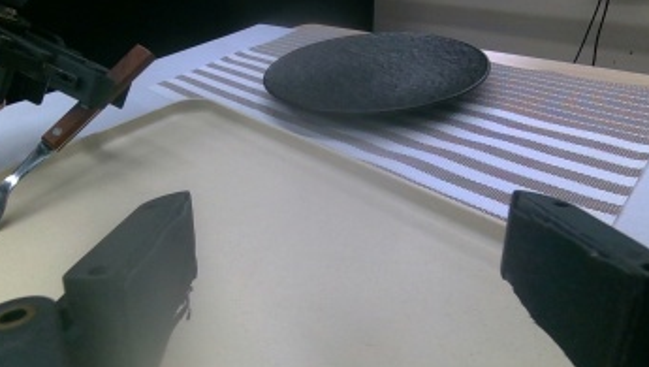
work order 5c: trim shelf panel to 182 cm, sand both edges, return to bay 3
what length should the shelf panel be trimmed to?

the shelf panel should be trimmed to 182 cm.

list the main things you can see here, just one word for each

plate, placemat, tray, utensil, gripper

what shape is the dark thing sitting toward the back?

round and fairly flat

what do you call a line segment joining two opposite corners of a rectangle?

a diagonal

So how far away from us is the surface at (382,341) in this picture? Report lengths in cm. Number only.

17.2

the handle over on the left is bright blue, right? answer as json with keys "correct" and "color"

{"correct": false, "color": "brown"}

